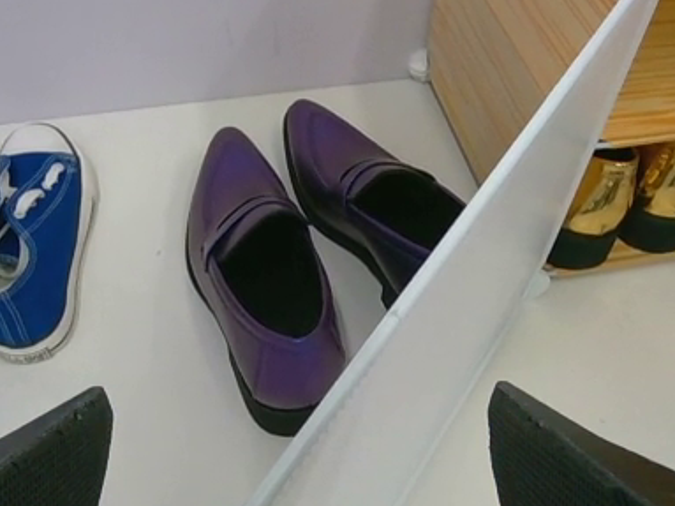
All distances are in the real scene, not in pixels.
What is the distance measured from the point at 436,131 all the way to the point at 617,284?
0.785ft

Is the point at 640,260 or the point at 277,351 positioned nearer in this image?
the point at 277,351

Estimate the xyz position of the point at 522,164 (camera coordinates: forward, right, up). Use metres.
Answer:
(0.247, 0.064, 0.030)

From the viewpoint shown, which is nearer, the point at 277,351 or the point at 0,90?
the point at 277,351

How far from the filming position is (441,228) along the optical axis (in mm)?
537

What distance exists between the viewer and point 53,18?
64.2 cm

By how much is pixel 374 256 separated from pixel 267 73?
28.0cm

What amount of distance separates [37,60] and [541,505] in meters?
0.680

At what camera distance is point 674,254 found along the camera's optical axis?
62.1cm

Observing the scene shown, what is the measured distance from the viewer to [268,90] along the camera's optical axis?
75.5cm

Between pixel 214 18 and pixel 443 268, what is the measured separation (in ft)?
1.806

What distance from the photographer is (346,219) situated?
57.1cm

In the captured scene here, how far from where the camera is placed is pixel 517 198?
10.70 inches

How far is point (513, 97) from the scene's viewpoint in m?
0.578

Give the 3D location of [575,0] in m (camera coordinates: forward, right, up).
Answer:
(0.468, 0.153, 0.162)

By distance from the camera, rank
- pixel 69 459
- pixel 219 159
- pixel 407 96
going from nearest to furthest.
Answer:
1. pixel 69 459
2. pixel 219 159
3. pixel 407 96

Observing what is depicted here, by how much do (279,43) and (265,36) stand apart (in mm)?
17

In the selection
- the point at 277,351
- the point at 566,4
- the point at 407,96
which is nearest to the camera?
the point at 277,351

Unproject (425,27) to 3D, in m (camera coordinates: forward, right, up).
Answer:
(0.745, 0.091, 0.233)

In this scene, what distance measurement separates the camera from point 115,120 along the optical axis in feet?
2.357

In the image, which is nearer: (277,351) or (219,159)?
(277,351)

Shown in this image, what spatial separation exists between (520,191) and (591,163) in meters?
0.296

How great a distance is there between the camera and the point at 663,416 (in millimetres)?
528
